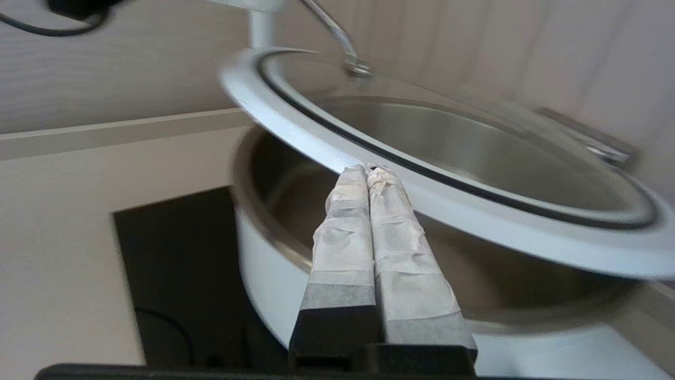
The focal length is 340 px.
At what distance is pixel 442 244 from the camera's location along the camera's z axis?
361 mm

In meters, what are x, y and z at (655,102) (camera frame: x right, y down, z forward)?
(0.307, -0.086, 0.325)

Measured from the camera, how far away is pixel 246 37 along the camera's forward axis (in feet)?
1.847

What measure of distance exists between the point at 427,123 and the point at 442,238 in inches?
5.26

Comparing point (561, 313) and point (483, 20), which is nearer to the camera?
point (561, 313)

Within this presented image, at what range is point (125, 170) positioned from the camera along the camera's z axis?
1.422 feet

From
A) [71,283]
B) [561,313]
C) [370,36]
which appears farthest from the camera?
[370,36]

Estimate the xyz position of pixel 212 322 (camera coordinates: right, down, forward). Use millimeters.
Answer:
(-100, 103, 266)

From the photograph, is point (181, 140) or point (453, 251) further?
point (181, 140)

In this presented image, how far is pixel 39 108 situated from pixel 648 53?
72.2 centimetres

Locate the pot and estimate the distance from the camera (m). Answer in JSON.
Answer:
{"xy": [263, 264], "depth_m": 0.219}

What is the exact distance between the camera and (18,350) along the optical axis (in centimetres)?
23.3

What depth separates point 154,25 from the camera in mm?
486

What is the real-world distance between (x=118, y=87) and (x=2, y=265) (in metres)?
0.300

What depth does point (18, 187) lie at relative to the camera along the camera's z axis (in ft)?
1.257

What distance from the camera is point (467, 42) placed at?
1.584 ft

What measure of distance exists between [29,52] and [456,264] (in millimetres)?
581

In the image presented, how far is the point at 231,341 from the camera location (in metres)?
0.254
